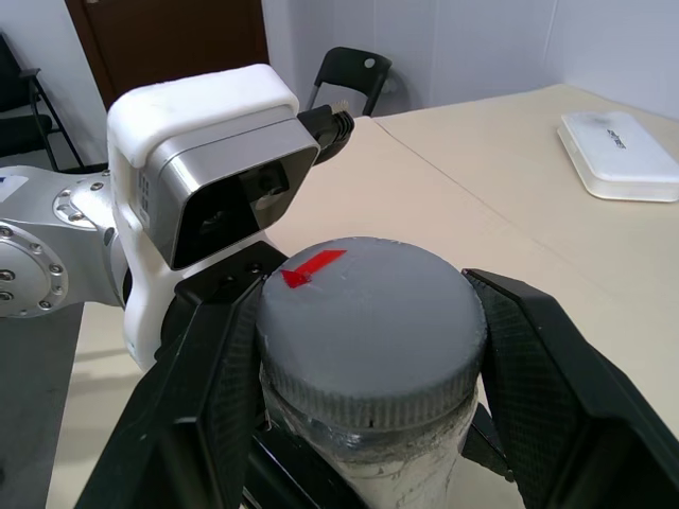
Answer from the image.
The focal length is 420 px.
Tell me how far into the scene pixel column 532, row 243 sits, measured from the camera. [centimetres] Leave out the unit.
37.5

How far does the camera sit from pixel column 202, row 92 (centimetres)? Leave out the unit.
9.8

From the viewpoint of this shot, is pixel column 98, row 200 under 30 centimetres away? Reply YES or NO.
YES

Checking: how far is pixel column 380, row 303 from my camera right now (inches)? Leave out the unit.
3.3

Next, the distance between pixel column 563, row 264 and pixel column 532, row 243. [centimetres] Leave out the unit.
3.6

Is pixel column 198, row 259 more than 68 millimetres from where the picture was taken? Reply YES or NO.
YES

